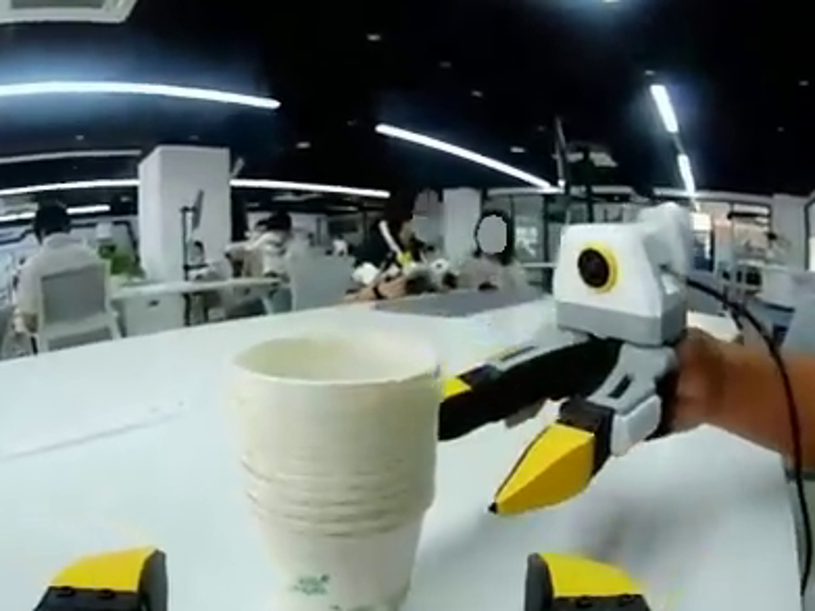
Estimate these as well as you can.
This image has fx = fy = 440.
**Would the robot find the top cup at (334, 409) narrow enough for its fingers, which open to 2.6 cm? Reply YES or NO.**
NO

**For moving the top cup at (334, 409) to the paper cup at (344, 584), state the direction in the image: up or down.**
down

